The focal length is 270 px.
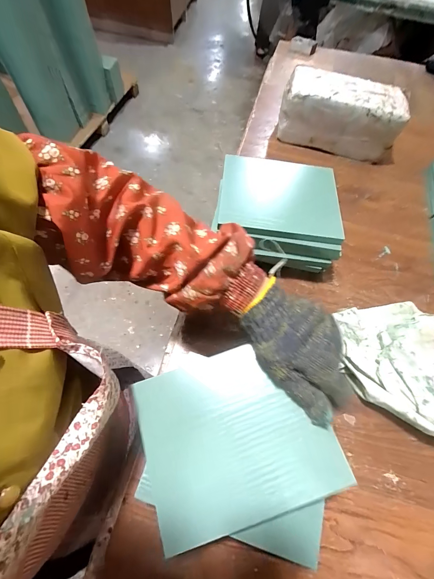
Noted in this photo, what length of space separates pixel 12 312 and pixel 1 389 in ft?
0.156

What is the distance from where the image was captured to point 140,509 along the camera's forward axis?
0.285 m

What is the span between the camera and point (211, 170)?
158.8 centimetres

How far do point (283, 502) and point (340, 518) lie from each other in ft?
0.384

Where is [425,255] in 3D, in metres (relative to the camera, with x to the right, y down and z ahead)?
(0.356, -0.058, 0.460)

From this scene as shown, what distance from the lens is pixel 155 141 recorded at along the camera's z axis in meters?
1.826

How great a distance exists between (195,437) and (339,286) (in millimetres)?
307

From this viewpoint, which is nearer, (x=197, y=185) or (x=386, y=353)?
(x=386, y=353)

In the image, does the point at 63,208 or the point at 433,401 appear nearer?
the point at 63,208

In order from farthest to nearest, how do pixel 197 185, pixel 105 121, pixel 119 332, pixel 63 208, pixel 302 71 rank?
pixel 105 121 → pixel 197 185 → pixel 119 332 → pixel 302 71 → pixel 63 208

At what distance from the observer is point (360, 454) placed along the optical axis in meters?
0.322

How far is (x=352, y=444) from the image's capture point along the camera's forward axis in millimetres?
327

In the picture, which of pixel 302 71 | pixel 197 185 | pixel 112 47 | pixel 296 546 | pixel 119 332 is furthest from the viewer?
pixel 112 47

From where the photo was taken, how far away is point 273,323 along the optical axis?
0.246m

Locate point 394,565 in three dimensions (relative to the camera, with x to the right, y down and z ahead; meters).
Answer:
(0.184, 0.286, 0.279)

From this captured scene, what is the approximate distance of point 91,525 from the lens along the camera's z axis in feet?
1.078

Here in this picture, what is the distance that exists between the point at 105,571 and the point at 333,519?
9.45 inches

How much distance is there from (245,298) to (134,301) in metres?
1.126

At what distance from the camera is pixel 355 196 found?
0.511m

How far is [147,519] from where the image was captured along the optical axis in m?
0.280

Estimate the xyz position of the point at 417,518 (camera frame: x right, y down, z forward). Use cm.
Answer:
(22.3, 25.4, 29.8)

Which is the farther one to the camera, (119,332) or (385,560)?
(119,332)

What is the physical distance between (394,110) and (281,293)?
0.448 metres
